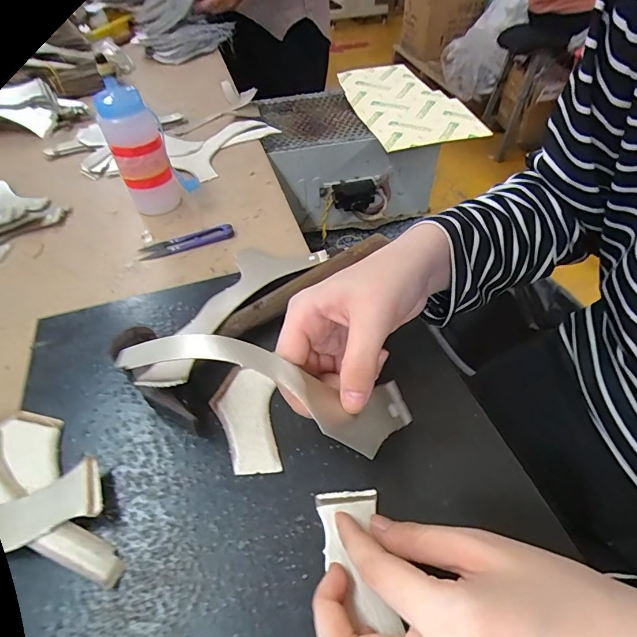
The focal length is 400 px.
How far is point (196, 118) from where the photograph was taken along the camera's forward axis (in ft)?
2.063

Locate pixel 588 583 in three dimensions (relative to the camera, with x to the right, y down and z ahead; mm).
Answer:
(114, 111, 167)

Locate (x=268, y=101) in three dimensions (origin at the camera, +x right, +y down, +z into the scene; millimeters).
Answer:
(-91, -391, 716)

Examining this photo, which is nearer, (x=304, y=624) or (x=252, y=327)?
(x=304, y=624)

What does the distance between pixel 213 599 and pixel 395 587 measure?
97 millimetres

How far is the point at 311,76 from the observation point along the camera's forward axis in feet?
3.789

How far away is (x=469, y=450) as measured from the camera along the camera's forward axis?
0.251m

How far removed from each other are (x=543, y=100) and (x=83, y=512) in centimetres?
208.2

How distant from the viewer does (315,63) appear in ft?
3.765

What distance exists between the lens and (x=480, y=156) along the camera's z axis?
5.991 ft

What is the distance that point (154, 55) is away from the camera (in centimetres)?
87.4

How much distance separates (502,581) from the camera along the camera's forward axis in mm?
166

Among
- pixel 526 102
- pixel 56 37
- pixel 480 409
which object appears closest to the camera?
pixel 480 409

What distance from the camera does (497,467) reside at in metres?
0.241

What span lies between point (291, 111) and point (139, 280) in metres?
0.472

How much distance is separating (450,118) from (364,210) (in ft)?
0.656

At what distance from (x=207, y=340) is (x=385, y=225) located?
0.575 meters

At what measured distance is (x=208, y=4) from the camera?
91.4 cm

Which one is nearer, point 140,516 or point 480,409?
point 140,516

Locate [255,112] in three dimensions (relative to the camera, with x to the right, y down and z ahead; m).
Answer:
(-0.105, -0.342, 0.660)

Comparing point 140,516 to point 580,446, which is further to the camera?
point 580,446

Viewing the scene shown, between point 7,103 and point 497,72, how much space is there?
220.3 cm

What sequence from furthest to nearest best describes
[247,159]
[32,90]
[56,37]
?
[56,37], [32,90], [247,159]
